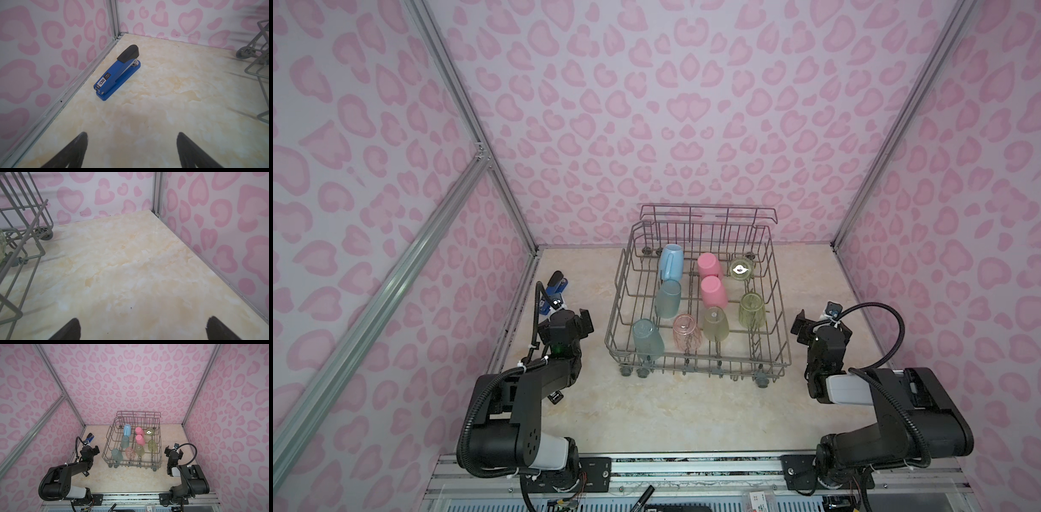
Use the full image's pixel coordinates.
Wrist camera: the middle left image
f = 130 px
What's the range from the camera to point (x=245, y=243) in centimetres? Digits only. 24.3
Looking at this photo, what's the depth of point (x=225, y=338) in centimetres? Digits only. 7.0
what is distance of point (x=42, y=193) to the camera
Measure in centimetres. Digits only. 37.6
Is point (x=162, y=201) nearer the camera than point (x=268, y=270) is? no
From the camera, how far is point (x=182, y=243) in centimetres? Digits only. 32.4
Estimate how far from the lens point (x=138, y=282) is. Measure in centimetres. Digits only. 24.4
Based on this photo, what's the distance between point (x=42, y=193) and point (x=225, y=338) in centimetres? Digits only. 48.6
